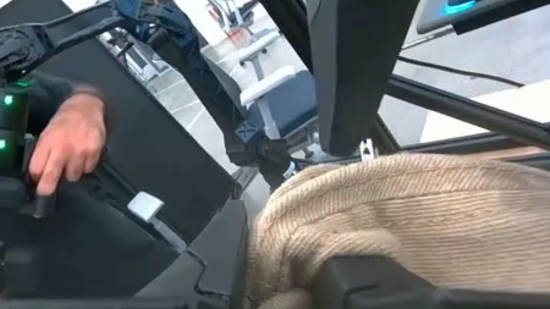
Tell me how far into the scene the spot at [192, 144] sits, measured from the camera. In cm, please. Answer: 249.7 centimeters.
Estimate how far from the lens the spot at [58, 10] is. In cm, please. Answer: Estimated at 204.1 centimeters.
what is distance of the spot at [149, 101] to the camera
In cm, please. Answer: 233.4 centimeters.
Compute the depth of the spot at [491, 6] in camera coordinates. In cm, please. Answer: Its depth is about 75.5 centimeters.
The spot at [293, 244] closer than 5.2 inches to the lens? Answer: yes
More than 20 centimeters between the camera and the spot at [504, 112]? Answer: yes
